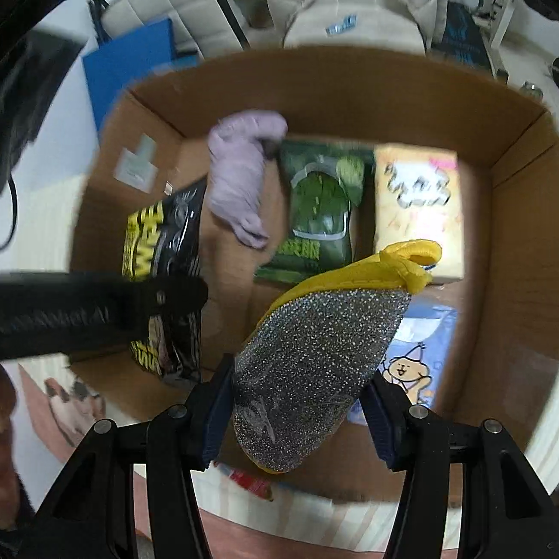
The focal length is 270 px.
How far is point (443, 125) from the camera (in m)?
0.142
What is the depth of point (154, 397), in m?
0.169
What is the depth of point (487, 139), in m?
0.135
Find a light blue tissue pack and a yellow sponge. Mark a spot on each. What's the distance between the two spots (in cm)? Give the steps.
Light blue tissue pack: pixel (415, 361), depth ≈ 16.5 cm
Yellow sponge: pixel (316, 353), depth ≈ 9.1 cm
Gap across the image ≈ 7.8 cm
Depth gap = 16.5 - 9.1 = 7.4 cm
Distance = √(gap across the image² + depth gap²) = √(7.8² + 7.4²) = 10.8 cm
